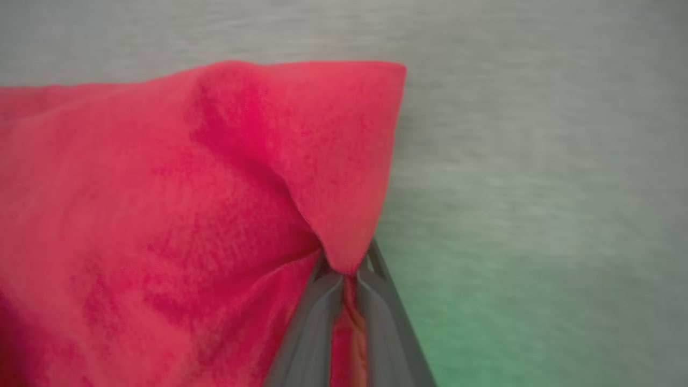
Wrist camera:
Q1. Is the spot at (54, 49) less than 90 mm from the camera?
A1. No.

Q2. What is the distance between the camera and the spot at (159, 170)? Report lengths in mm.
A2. ~103 mm.

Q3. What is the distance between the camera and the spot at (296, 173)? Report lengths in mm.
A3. ~97 mm.

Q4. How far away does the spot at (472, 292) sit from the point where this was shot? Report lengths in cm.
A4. ~10.2 cm.

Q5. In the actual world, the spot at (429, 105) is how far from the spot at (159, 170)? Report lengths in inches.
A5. ~4.5 in.

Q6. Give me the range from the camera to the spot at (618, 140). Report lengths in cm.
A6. ~10.2 cm.

